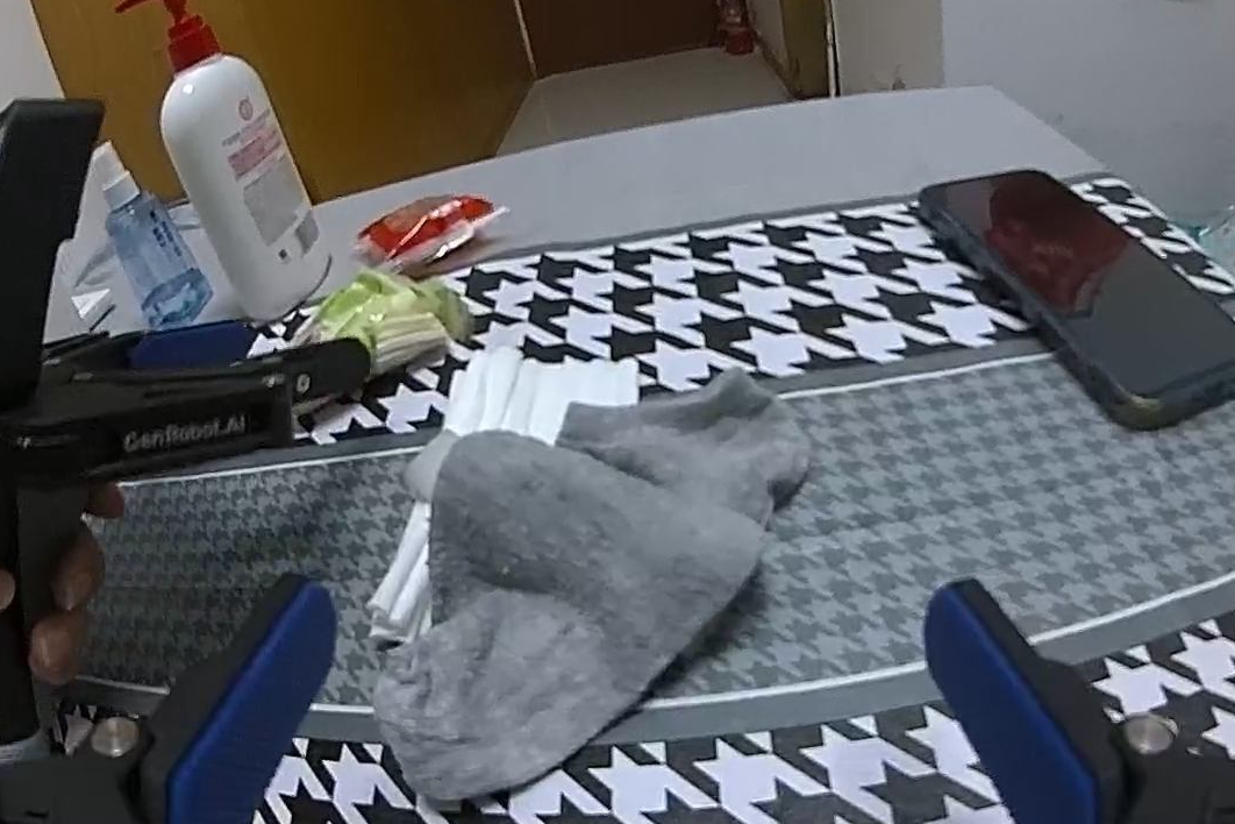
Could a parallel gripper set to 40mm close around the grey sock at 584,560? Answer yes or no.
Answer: no
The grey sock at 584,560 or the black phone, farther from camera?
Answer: the black phone
